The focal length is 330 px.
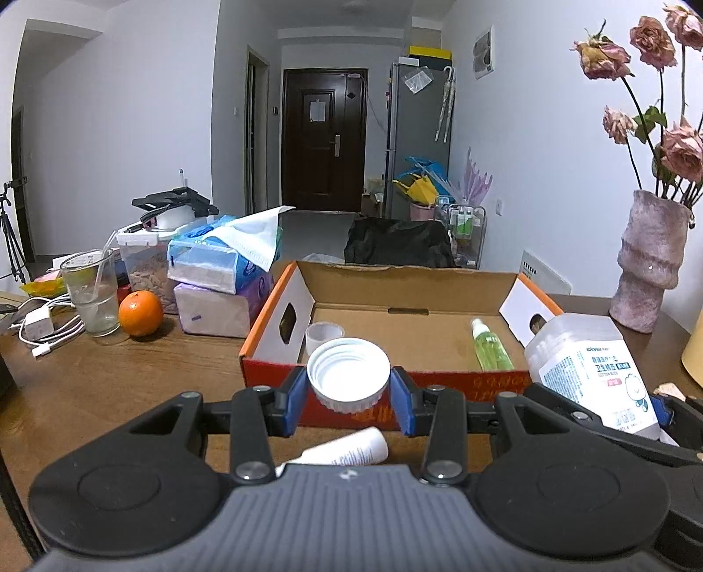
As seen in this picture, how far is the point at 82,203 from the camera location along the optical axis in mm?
2383

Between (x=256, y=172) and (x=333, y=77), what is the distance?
1.795 meters

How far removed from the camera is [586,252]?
0.934m

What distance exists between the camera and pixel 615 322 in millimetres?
459

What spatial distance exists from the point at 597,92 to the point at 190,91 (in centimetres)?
268.9

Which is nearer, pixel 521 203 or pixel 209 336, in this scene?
pixel 209 336

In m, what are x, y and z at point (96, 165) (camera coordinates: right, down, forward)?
(-2.400, -1.210, 2.244)

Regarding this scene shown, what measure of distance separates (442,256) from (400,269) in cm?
109.7

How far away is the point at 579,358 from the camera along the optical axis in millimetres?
131

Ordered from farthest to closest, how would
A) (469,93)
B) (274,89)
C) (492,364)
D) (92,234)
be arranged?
(274,89)
(92,234)
(469,93)
(492,364)

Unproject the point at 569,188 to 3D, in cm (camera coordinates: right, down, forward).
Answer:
(85.1, -40.6, 102.1)

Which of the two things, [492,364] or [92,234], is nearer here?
[492,364]

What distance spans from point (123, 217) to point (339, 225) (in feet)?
8.139

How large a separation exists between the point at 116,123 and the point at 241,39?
4.688 feet

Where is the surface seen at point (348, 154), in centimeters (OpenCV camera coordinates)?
(-1.7, -194.1, 432.0)

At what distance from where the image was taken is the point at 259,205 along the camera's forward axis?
12.191ft

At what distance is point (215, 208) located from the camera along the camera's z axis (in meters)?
0.458

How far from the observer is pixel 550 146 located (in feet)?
3.660

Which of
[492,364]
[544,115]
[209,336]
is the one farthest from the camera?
[544,115]

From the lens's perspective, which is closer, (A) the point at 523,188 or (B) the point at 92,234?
(A) the point at 523,188

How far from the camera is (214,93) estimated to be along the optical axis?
6.983ft

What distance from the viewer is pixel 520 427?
0.072 m

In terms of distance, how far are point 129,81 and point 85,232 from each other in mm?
1563
